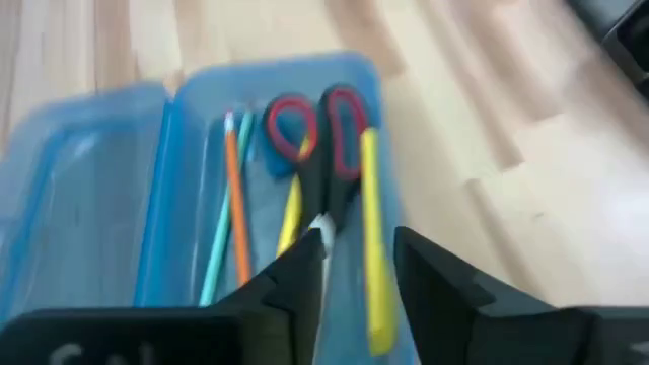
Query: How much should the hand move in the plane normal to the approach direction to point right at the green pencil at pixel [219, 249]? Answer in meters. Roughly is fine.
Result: left by 0.08 meters and down by 0.06 meters
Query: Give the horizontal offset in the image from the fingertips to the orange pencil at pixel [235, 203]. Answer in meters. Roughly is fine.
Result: left by 0.07 meters
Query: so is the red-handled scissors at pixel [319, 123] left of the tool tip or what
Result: yep
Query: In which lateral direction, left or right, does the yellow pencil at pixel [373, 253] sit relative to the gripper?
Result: right
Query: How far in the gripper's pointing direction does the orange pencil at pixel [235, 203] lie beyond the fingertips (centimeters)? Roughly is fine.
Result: 11 centimeters
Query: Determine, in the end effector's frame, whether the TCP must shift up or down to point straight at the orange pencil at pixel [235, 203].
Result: down
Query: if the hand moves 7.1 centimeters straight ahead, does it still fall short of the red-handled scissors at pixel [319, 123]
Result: yep
